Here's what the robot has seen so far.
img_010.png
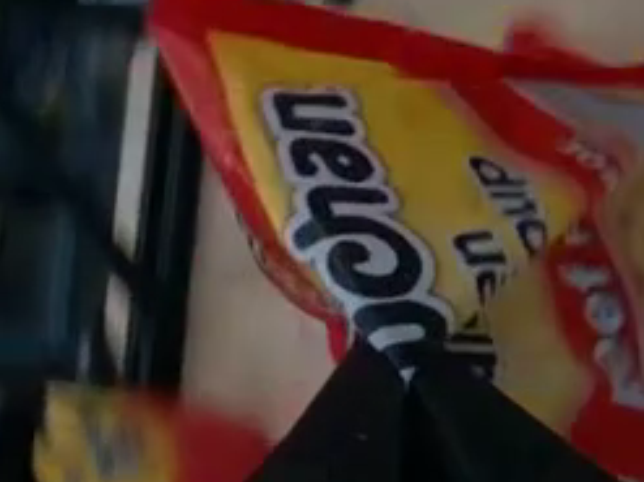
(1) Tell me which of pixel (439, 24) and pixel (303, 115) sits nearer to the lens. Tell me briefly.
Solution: Going with pixel (303, 115).
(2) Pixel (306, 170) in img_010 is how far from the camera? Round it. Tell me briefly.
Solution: The depth is 12 centimeters.
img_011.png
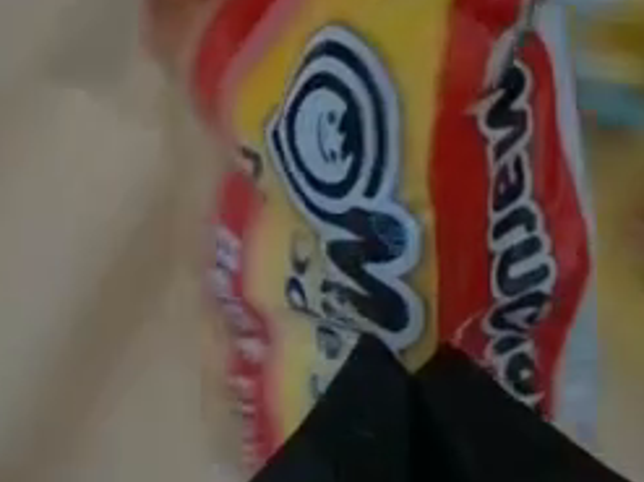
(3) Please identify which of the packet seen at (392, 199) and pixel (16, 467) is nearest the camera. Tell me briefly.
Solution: That's the packet seen at (392, 199).
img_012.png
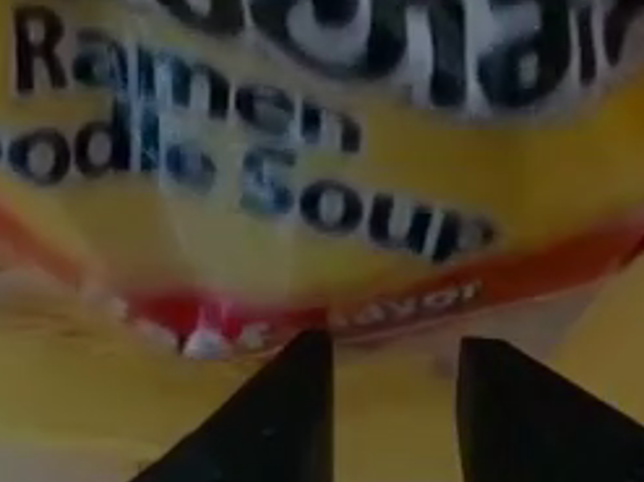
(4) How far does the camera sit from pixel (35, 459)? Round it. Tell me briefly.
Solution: The depth is 17 centimeters.
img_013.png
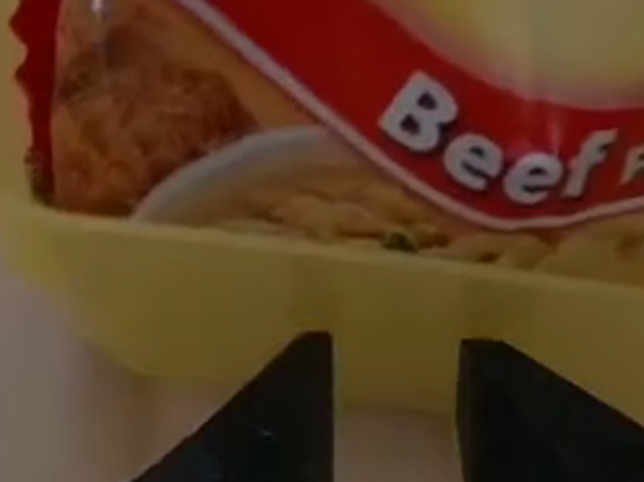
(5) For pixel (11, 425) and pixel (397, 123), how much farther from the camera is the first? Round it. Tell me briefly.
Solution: It's 5 centimeters deeper.
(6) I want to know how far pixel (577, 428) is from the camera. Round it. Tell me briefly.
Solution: 8 centimeters.
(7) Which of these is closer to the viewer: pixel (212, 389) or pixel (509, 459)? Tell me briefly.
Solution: Pixel (509, 459) is in front.
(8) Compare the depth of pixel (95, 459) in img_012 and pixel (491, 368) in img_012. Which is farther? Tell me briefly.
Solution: Pixel (95, 459) in img_012, I'd say.
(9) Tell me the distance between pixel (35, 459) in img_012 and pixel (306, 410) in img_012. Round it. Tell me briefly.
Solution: I'd say 11 centimeters.
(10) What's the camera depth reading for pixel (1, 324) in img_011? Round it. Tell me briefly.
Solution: About 28 centimeters.
